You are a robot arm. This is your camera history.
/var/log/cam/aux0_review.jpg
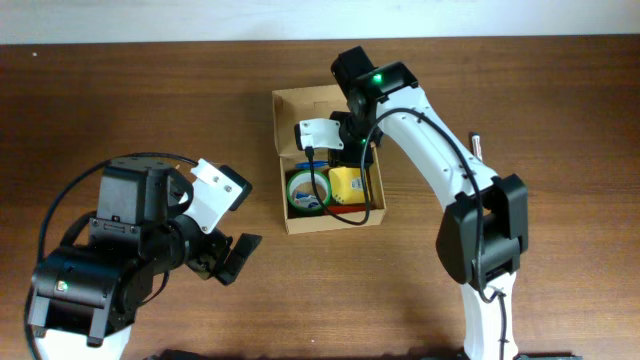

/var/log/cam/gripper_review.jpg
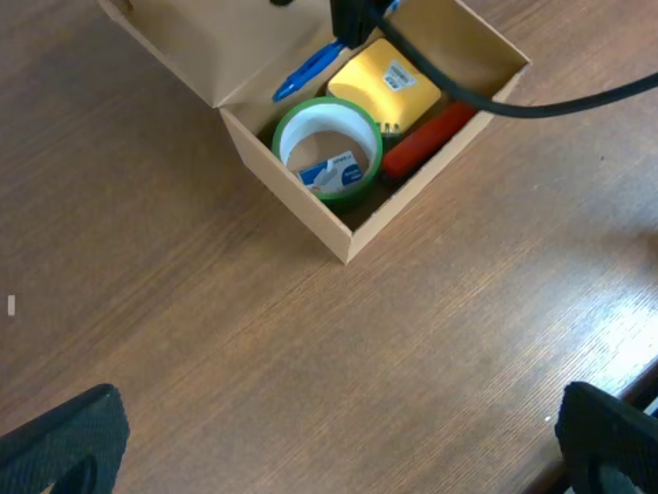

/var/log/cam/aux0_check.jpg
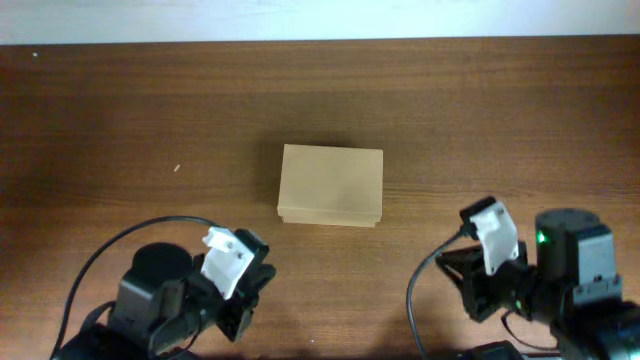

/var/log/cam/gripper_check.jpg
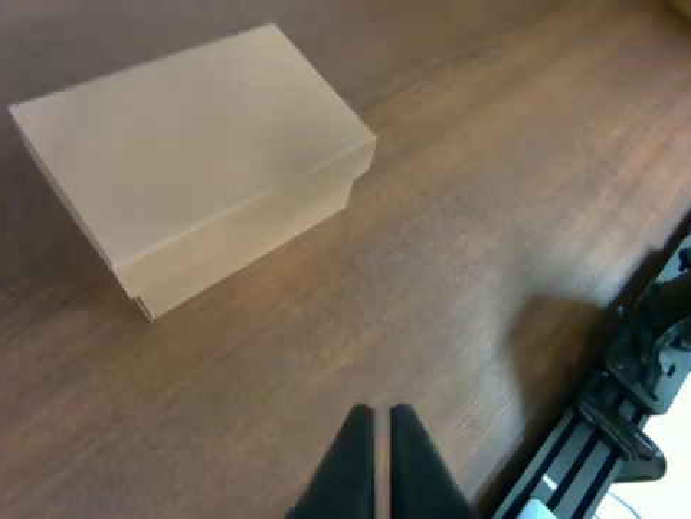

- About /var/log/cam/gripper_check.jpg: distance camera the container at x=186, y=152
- 12.3 inches
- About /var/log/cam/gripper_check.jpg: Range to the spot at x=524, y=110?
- 21.3 inches
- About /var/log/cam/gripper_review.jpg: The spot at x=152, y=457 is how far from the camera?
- 14.3 inches
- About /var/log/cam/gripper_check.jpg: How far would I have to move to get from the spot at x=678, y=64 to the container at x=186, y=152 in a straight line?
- 28.3 inches
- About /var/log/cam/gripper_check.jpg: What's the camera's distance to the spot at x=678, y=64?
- 25.4 inches
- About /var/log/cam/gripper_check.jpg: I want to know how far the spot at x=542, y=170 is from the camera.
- 19.8 inches
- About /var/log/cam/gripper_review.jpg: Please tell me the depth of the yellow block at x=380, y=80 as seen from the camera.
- 15.9 inches
